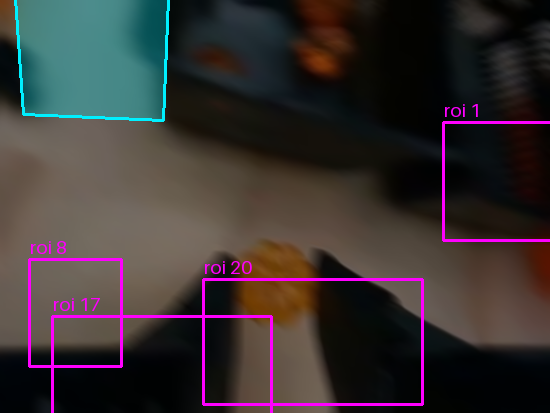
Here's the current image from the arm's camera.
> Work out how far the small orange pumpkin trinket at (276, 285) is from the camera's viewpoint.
10.4 cm.
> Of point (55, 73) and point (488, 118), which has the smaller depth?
Point (55, 73).
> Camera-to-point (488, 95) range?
23.3 cm.
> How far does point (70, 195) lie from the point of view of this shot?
12.1 cm.
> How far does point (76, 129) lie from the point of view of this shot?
12.8 cm.
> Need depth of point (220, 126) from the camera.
13.5 cm.
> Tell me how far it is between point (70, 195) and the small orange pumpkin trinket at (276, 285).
7.6 cm.
